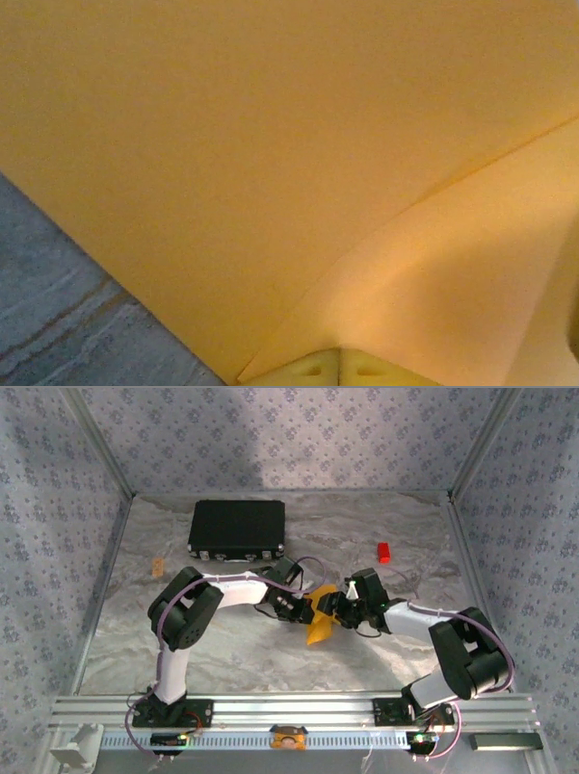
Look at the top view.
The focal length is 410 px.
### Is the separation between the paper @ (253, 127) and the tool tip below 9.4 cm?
Yes

